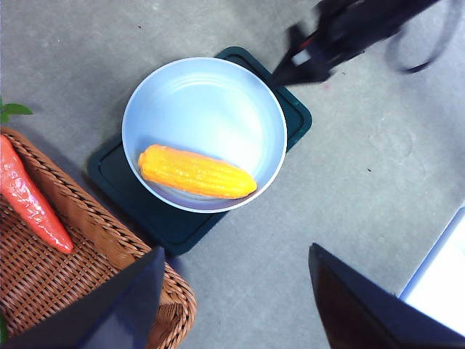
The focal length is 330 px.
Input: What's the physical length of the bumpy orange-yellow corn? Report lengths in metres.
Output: 0.141 meters
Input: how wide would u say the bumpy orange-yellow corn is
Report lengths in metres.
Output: 0.048 meters
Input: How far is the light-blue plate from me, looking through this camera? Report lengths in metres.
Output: 0.449 meters
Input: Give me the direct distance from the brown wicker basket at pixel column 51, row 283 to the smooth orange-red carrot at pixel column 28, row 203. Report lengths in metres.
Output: 0.090 meters
